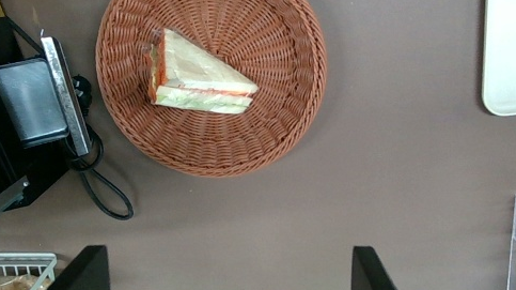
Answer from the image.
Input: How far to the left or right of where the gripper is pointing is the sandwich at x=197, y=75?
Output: 6.5 centimeters to the left
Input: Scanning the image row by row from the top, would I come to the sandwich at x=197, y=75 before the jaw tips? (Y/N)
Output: Y
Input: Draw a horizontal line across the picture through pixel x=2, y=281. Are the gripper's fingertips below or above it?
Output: above
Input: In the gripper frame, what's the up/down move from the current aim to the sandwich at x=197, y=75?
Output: 4.9 centimeters up
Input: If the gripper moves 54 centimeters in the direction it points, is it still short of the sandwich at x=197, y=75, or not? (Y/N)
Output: N
